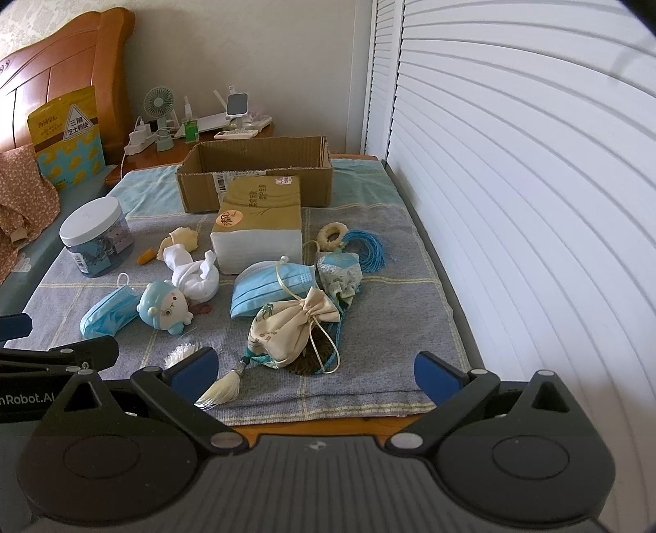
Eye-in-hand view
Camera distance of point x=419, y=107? 40.7 cm.
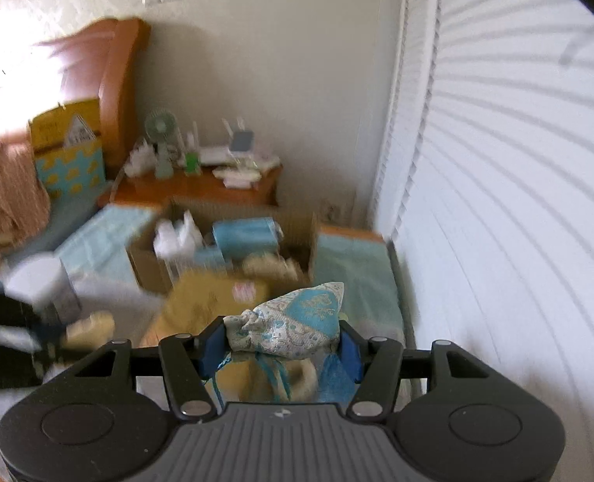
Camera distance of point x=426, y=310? 31.2 cm.
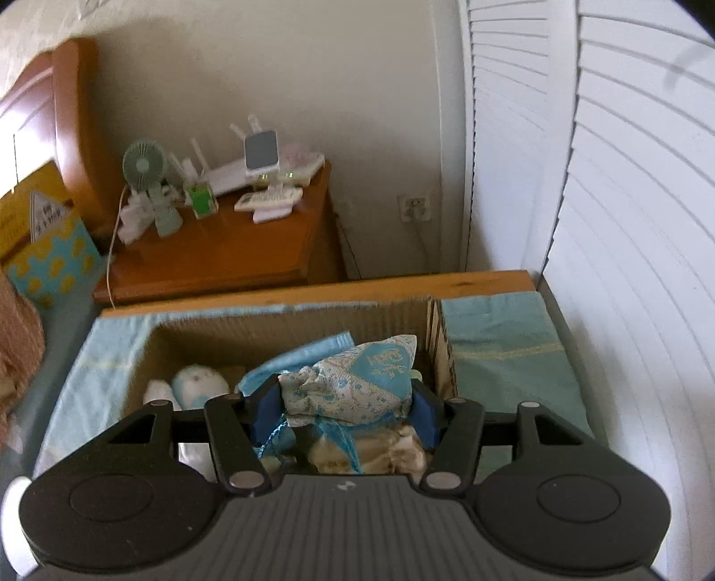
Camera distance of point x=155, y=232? 65.2 cm.
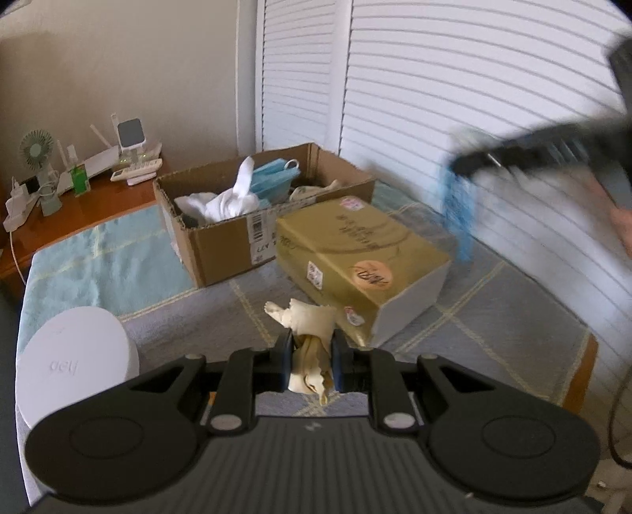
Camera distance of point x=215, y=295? 26.7 cm.
